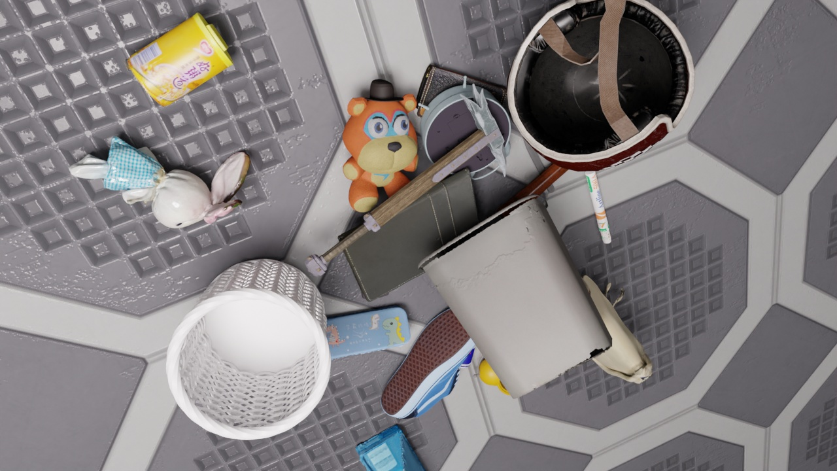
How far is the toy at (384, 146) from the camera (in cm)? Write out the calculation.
Edge pixels: (373, 80), (373, 208)
True size across the view ~ 17.4 cm
Size in the image = 208 - 80 = 128 px
Focal length ~ 600 px
Depth = focal length * true size / size in the image = 600 * 17.4 / 128 = 81.6 cm
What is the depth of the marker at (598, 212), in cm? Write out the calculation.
Edge pixels: (590, 171), (607, 244)
True size across the view ~ 12.6 cm
Size in the image = sqrt((607 - 590)**2 + (244 - 171)**2) = 75 px
Depth = focal length * true size / size in the image = 600 * 12.6 / 75 = 100.8 cm
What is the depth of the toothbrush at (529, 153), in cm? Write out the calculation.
Edge pixels: (513, 124), (550, 165)
True size across the view ~ 8.5 cm
Size in the image = sqrt((550 - 513)**2 + (165 - 124)**2) = 55 px
Depth = focal length * true size / size in the image = 600 * 8.5 / 55 = 92.7 cm
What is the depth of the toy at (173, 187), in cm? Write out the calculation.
Edge pixels: (69, 167), (239, 187)
True size across the view ~ 21.4 cm
Size in the image = sqrt((239 - 69)**2 + (187 - 167)**2) = 171 px
Depth = focal length * true size / size in the image = 600 * 21.4 / 171 = 75.1 cm
